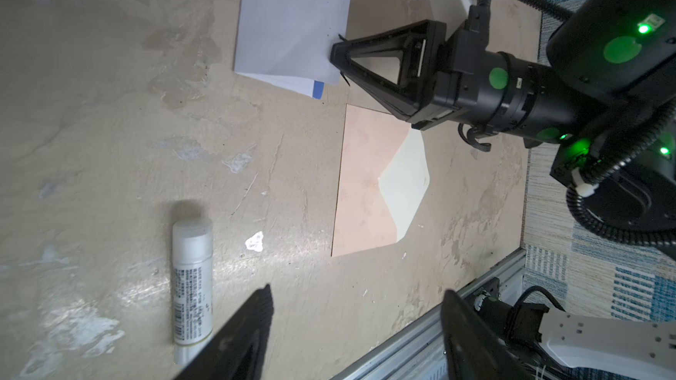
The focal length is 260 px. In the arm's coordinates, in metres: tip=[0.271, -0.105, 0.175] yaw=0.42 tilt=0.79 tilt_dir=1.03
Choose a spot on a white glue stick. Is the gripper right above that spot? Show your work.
White glue stick: at (191, 230)
Going straight down, the gripper lands at: (229, 215)
Offset right in the picture ~ -0.030 m
Offset up in the picture ~ -0.002 m
Picture right, in the arm's axes = (cos(yaw), sin(yaw)) = (cos(0.42), sin(0.42)) = (0.913, 0.408)
Picture up, in the arm's axes = (-sin(yaw), cos(yaw)) = (-0.408, 0.913)
Move = offset right * picture right + offset up * picture up = -0.030 * (0.913, 0.408) + (-0.002) * (-0.408, 0.913) = (-0.027, -0.014) m
Goal = tip + move = (0.271, -0.105) + (-0.027, -0.014) = (0.244, -0.119) m
Length of the move = sqrt((-0.027)**2 + (-0.014)**2) = 0.030 m
Lined up (within 0.02 m)? 0.030 >= 0.02, so no
